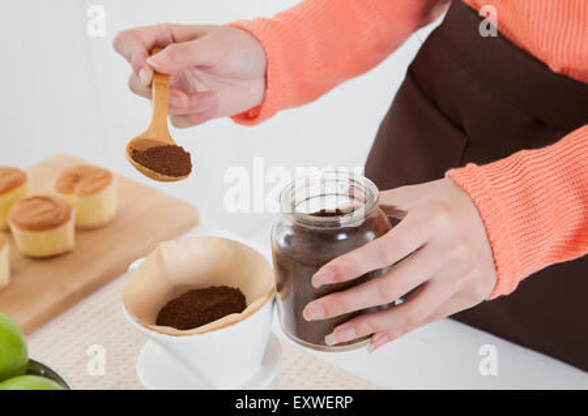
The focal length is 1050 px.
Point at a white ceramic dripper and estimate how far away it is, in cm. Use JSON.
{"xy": [217, 338], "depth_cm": 75.4}
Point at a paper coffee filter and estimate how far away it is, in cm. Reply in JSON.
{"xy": [196, 274], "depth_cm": 82.4}
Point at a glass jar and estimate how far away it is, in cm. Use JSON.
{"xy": [319, 241], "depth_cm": 72.0}
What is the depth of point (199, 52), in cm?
92.0
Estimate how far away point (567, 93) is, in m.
0.914
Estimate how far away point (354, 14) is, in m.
1.025
